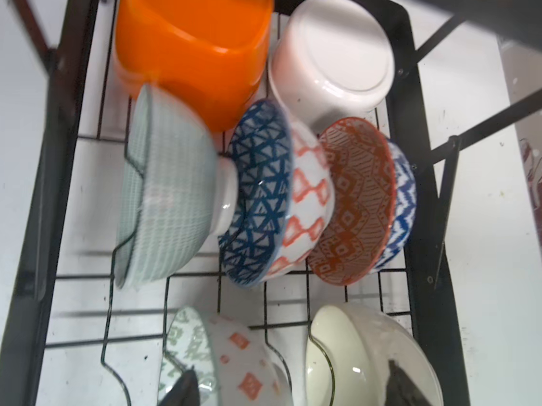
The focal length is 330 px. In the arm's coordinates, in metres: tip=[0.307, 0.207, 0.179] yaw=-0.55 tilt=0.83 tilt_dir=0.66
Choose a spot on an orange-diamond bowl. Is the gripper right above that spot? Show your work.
Orange-diamond bowl: at (245, 390)
Where the gripper would land: (241, 353)
Offset right in the image ≈ 0.001 m
Offset up in the image ≈ -0.013 m
Image right, in the arm's axes = (cos(yaw), sin(yaw)) = (cos(-0.55), sin(-0.55)) = (0.853, -0.523)
Image up, in the arm's axes = (-sin(yaw), cos(yaw)) = (0.523, 0.853)
Move = offset right × image right + offset up × image up = 0.001 × (0.853, -0.523) + (-0.013) × (0.523, 0.853) = (-0.006, -0.012) m
Target = tip + move = (0.307, 0.207) + (-0.006, -0.012) = (0.301, 0.195) m
Length of the move = √((-0.006)² + (-0.012)²) = 0.013 m
Lined up (within 0.02 m)? 0.013 < 0.02, so yes
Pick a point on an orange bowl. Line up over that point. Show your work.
Orange bowl: at (190, 20)
Where the gripper would land: (241, 353)
Offset right in the image ≈ -0.037 m
Offset up in the image ≈ 0.172 m
Image right, in the arm's axes = (cos(yaw), sin(yaw)) = (cos(-0.55), sin(-0.55)) = (0.853, -0.523)
Image up, in the arm's axes = (-sin(yaw), cos(yaw)) = (0.523, 0.853)
Move = offset right × image right + offset up × image up = -0.037 × (0.853, -0.523) + 0.172 × (0.523, 0.853) = (0.058, 0.166) m
Target = tip + move = (0.307, 0.207) + (0.058, 0.166) = (0.365, 0.373) m
Length of the move = √(0.058² + 0.166²) = 0.176 m
Lined up before the move (within 0.02 m)? 0.176 ≥ 0.02, so no
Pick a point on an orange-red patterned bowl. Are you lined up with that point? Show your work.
Orange-red patterned bowl: at (355, 201)
Where the gripper would land: (241, 353)
Offset right in the image ≈ 0.094 m
Offset up in the image ≈ 0.092 m
Image right, in the arm's axes = (cos(yaw), sin(yaw)) = (cos(-0.55), sin(-0.55)) = (0.853, -0.523)
Image up, in the arm's axes = (-sin(yaw), cos(yaw)) = (0.523, 0.853)
Move = offset right × image right + offset up × image up = 0.094 × (0.853, -0.523) + 0.092 × (0.523, 0.853) = (0.128, 0.029) m
Target = tip + move = (0.307, 0.207) + (0.128, 0.029) = (0.435, 0.236) m
Length of the move = √(0.128² + 0.029²) = 0.131 m
Lined up (within 0.02 m)? 0.131 ≥ 0.02, so no
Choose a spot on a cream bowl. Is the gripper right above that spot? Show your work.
Cream bowl: at (355, 390)
Where the gripper would land: (241, 353)
Offset right in the image ≈ 0.096 m
Offset up in the image ≈ -0.034 m
Image right, in the arm's axes = (cos(yaw), sin(yaw)) = (cos(-0.55), sin(-0.55)) = (0.853, -0.523)
Image up, in the arm's axes = (-sin(yaw), cos(yaw)) = (0.523, 0.853)
Move = offset right × image right + offset up × image up = 0.096 × (0.853, -0.523) + (-0.034) × (0.523, 0.853) = (0.064, -0.079) m
Target = tip + move = (0.307, 0.207) + (0.064, -0.079) = (0.371, 0.128) m
Length of the move = √(0.064² + (-0.079)²) = 0.102 m
Lined up (within 0.02 m)? 0.102 ≥ 0.02, so no
